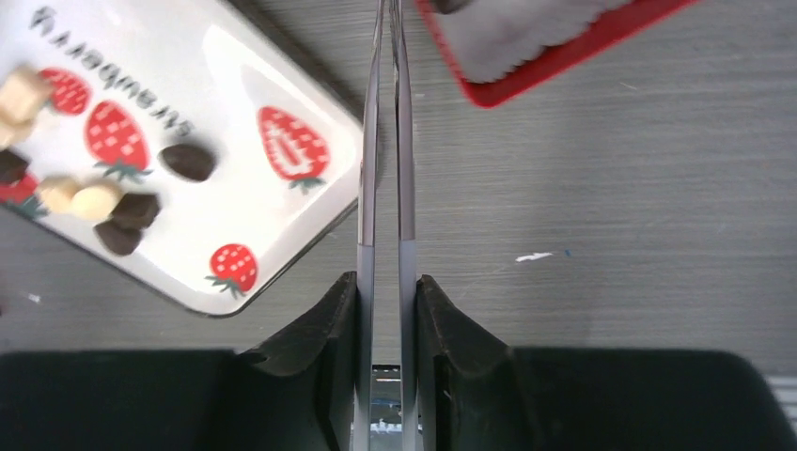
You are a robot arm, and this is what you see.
Operator: Scanning sideways across the image, starting from which edge, left or right, would the strawberry tray at pixel (164,82) turn up later?
Robot: right
Operator: Would you be wrong to say the strawberry tray at pixel (164,82) is in neither the centre nor the right of the picture?
Robot: no
